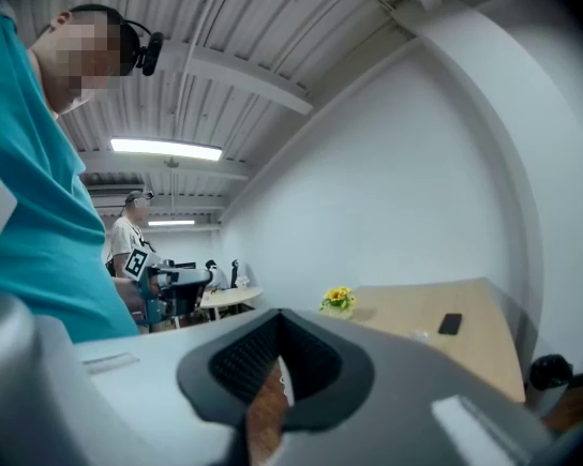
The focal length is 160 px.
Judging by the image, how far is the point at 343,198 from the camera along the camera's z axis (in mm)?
1492

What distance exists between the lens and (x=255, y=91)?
120.0cm

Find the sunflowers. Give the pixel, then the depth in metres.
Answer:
(339, 300), 0.778 metres

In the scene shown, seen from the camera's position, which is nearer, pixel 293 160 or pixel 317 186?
pixel 317 186

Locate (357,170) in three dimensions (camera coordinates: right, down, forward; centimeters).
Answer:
(59.2, -55.2, 135.4)

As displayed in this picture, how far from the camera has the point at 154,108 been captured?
119.8cm

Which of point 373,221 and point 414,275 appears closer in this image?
point 414,275

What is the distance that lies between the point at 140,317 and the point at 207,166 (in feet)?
8.512

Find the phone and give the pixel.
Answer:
(449,324)

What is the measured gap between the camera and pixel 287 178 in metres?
2.097

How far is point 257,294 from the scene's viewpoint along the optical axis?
1.781 meters

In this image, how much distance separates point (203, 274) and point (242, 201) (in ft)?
10.448

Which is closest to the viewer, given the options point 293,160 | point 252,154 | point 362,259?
point 362,259

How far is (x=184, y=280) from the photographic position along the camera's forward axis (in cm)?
26.3

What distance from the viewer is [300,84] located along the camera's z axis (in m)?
1.433

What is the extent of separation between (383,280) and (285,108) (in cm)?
219.7

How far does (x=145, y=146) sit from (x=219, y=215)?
3.758 meters

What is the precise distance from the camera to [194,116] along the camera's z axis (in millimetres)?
1529

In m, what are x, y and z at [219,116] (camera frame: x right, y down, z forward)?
(-0.882, -1.477, 1.655)
